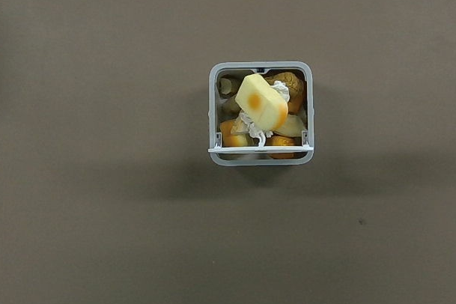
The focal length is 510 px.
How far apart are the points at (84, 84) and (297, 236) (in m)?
0.435
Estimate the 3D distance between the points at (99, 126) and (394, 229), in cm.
51.4
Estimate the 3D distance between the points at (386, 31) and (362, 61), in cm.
6.6
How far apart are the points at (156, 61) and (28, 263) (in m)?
0.380
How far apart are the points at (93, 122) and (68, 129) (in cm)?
4.1
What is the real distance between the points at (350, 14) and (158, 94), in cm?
35.2
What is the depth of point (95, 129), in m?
0.852
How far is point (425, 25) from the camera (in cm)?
87.3
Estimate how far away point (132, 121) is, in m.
0.851
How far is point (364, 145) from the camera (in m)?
0.847
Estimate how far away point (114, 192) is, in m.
0.842
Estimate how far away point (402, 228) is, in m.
0.837
